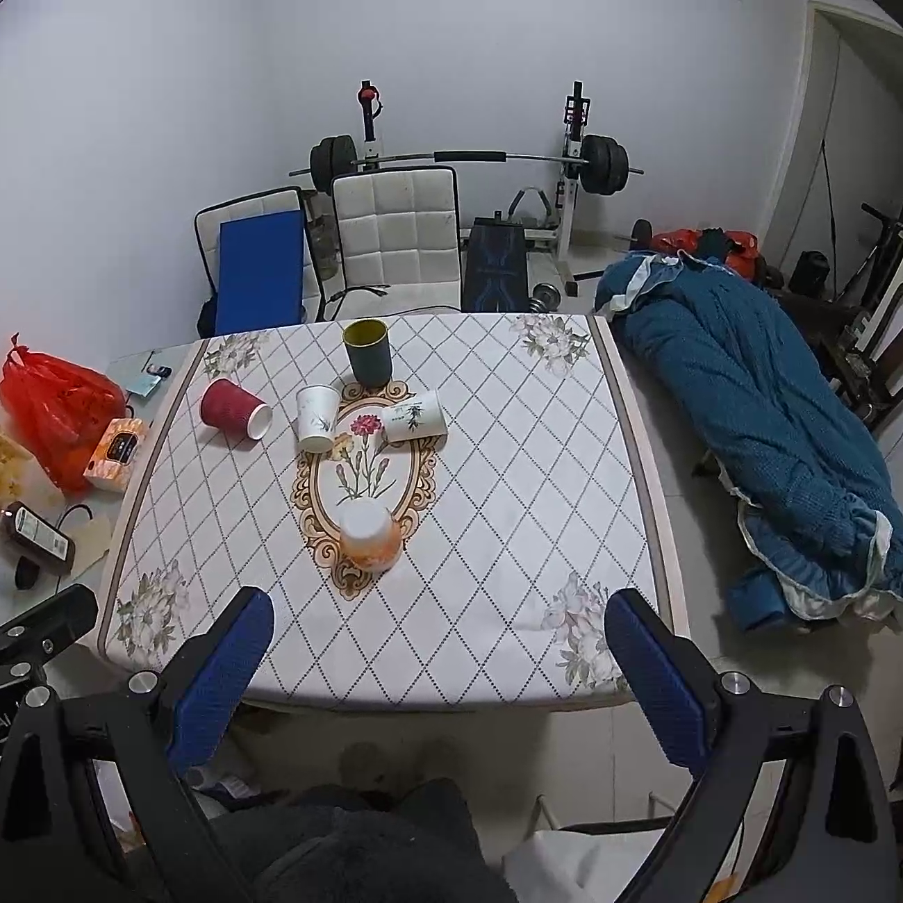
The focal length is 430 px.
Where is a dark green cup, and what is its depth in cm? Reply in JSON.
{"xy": [365, 340], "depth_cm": 67.5}
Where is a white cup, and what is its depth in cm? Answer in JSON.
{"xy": [319, 403], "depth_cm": 63.1}
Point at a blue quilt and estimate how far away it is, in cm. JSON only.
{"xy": [724, 327], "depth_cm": 131.7}
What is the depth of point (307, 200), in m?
1.808
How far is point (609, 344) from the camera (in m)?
0.764
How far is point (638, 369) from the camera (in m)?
1.721
